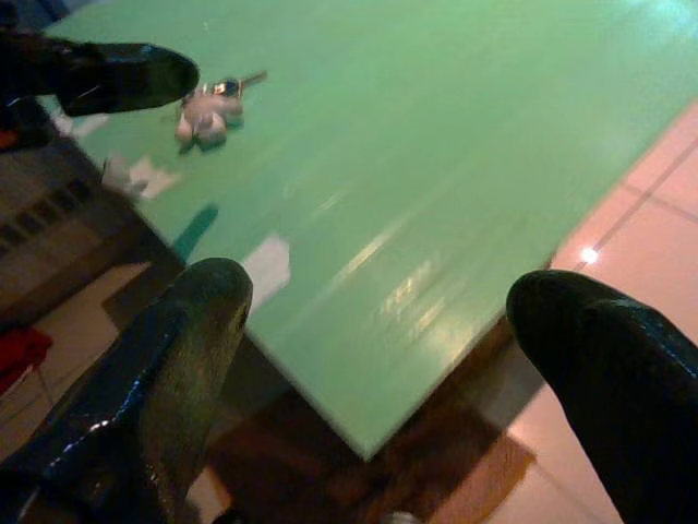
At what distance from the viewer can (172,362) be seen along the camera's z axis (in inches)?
2.53

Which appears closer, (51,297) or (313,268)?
(313,268)

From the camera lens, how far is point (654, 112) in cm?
28.3

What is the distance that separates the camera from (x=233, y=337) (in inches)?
3.77

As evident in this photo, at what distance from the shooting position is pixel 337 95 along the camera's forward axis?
1.121ft

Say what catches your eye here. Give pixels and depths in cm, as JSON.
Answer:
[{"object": "keys", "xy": [209, 108], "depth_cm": 34.2}]

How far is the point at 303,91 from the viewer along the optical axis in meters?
0.35

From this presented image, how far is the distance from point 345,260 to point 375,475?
49.6 cm

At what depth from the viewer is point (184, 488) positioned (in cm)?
7.2

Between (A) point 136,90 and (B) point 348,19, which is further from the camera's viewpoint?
(B) point 348,19

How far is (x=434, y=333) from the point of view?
22.3 cm

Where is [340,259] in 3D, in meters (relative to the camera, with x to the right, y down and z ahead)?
(-0.005, 0.004, 0.255)

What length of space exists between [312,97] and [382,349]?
8.39 inches

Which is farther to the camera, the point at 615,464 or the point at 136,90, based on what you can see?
the point at 136,90

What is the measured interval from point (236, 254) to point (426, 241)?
0.11 m

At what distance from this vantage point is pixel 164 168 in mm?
320

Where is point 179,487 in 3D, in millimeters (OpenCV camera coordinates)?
(-27, 37, 70)

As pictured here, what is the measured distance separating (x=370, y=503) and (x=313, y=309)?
498 mm
